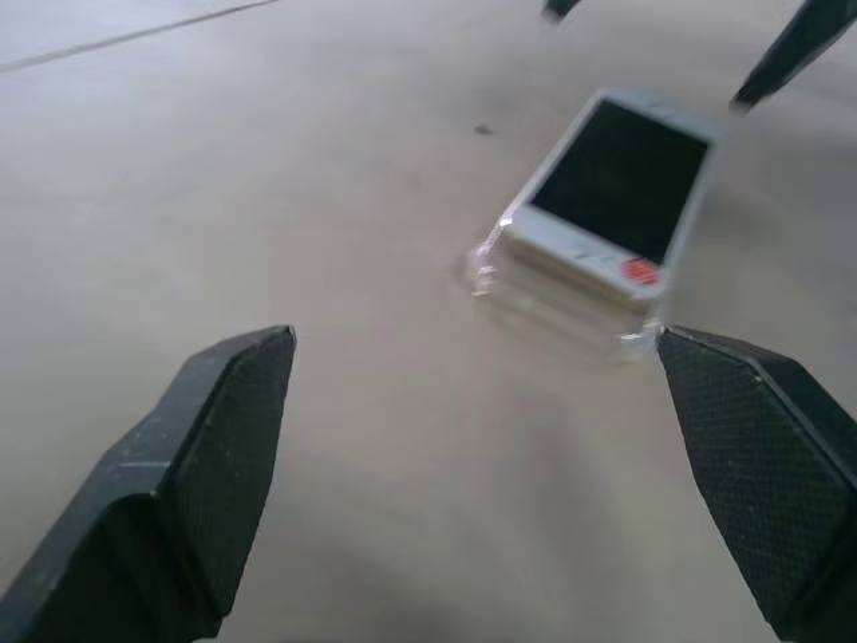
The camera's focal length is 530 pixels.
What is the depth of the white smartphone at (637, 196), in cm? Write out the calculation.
Physical size: about 5.6 cm
Opposite edges: (550, 156), (692, 221)
Size in the image = sqrt((692 - 550)^2 + (221 - 156)^2) = 156 px
Depth = focal length * physical size / size in the image = 530 * 5.6 / 156 = 19.0 cm
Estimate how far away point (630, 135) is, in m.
0.214
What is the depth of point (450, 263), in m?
0.172
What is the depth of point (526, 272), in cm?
17.6
